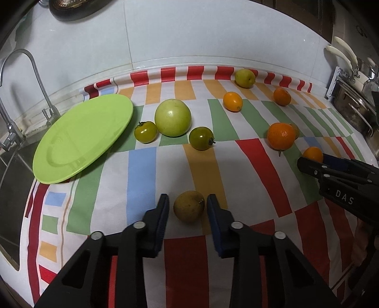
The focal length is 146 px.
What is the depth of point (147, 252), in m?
0.064
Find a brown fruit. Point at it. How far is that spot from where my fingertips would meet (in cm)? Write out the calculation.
Where the fingertips would meet: at (187, 199), depth ≈ 13.1 cm
Brown fruit: at (189, 206), depth ≈ 10.9 cm
Forward = object depth - fingertip depth = 10.9 - 13.1 = -2.2 cm
Right of the fingertips ≈ 0.1 cm
Down from the fingertips ≈ 0.0 cm
Total distance = √(forward² + right² + down²) = √((-2.2)² + 0.1² + 0.0²) = 2.2 cm
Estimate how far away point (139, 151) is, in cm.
17.7
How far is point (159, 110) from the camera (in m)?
0.170
